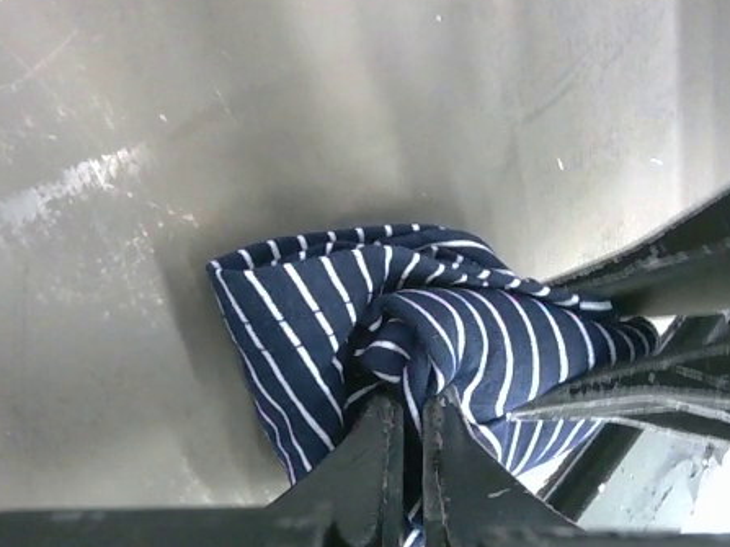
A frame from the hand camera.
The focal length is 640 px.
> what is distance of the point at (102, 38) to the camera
Approx. 11.1 cm
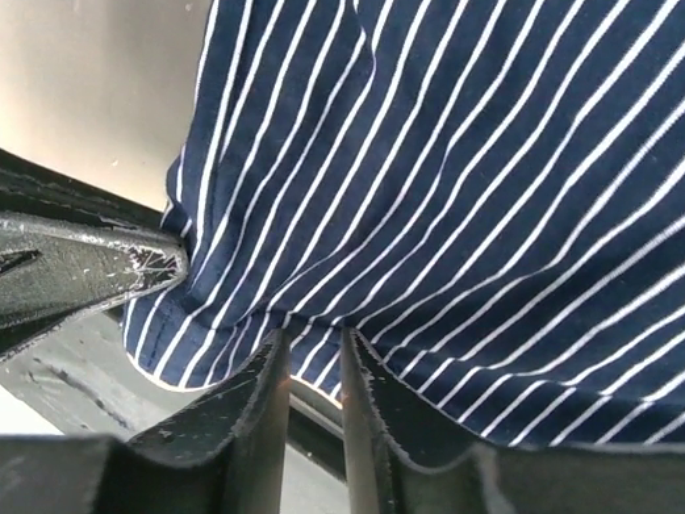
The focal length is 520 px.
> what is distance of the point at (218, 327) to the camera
Approx. 13.9 cm
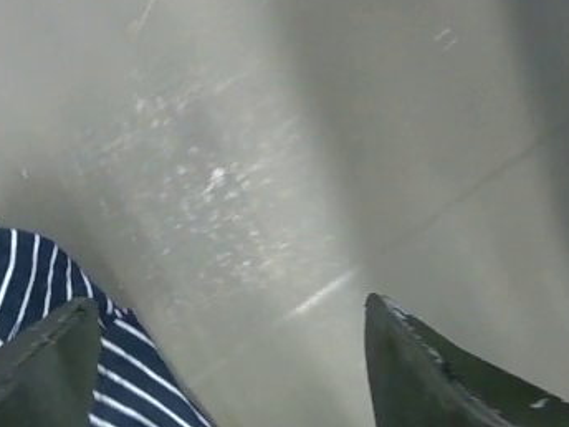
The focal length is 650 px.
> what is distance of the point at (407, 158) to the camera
Approx. 25.2 cm
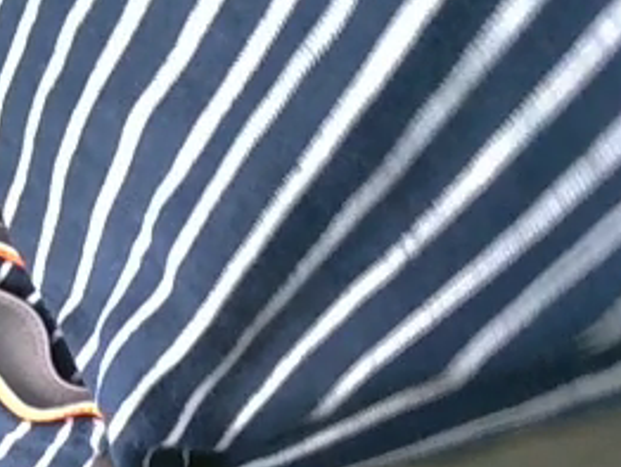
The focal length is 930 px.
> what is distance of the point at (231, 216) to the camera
Approx. 11.1 cm
